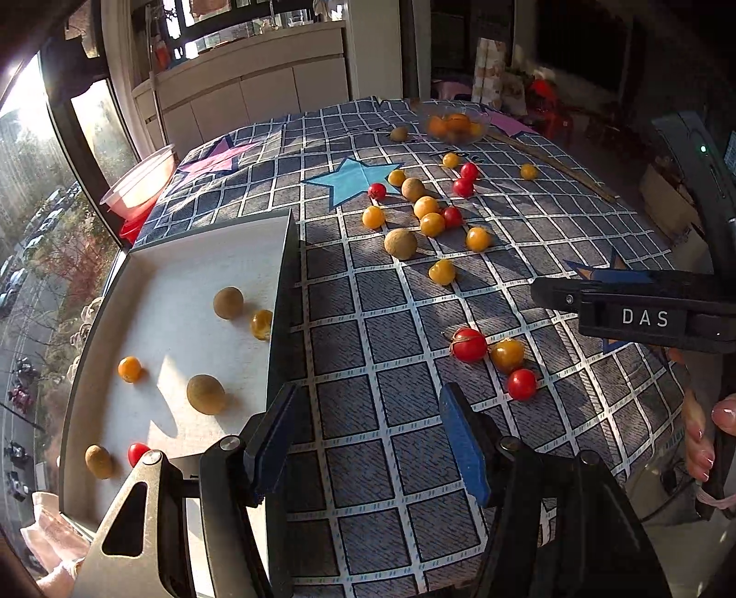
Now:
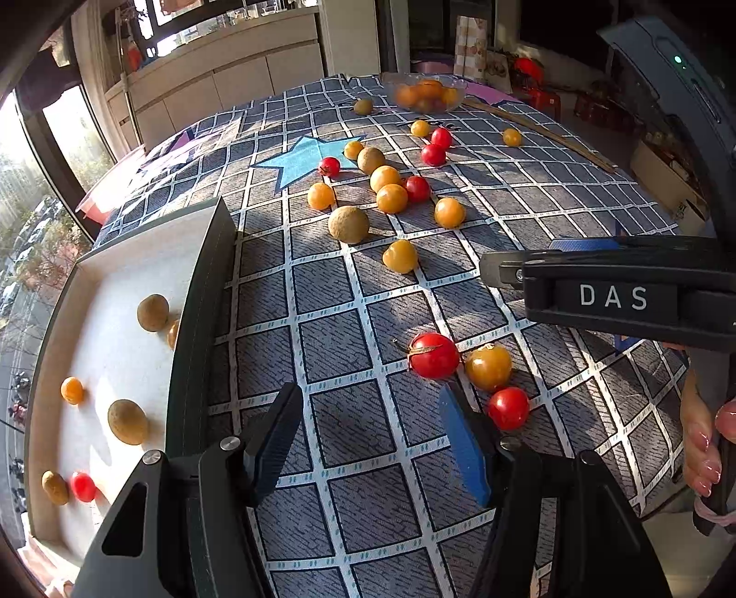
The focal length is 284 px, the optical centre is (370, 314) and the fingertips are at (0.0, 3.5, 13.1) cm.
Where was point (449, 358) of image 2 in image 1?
[480, 347]
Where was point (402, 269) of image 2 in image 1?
[443, 282]
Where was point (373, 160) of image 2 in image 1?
[415, 189]
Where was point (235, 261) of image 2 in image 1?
[301, 265]
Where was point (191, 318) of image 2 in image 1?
[280, 309]
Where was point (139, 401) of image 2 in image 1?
[218, 377]
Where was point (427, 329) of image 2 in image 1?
[463, 326]
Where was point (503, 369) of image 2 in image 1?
[518, 356]
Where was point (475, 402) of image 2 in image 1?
[497, 381]
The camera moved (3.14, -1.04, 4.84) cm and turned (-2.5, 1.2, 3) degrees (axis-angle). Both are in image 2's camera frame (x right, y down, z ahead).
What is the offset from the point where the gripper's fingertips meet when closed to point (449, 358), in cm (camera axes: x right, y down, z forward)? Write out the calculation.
Match in image 1: (480, 347)
Lens distortion: small
Corrected for the turn = (480, 347) rotated by (2.5, -1.2, -3) degrees = (474, 329)
Shift in y = 329 - 358 = -29 px
Pixels from centre = 329 - 314 = 15 px
Depth = (focal length * move down - pixels from centre * move ahead) / shift = (284 * (-1.04) - 15 * 4.84) / (-29) = (-295.36 - 72.6) / (-29) = -367.96 / (-29) = 12.7 cm
Right of the camera = (x - centre x) * depth / focal length = (449 - 370) * 12.7 / 284 = 3.5 cm
Down from the camera = (y - centre y) * depth / focal length = (358 - 314) * 12.7 / 284 = 2.0 cm
Offset = (right, down, depth) - fingertips = (3.5, 2.0, 12.7) - (0.0, 3.5, 13.1) = (3.5, -1.5, -0.4) cm
Between the fingers? maybe
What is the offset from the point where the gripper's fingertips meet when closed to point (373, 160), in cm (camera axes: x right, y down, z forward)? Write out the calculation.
Match in image 1: (415, 189)
Lens distortion: too large to triangulate
Estimated depth ≈ 21.7 cm
Right of the camera ≈ 0.2 cm
Down from the camera ≈ -13.1 cm
Offset = (right, down, depth) - fingertips = (0.2, -13.1, 21.7) - (0.0, 3.5, 13.1) = (0.2, -16.6, 8.6) cm
Between the fingers? no
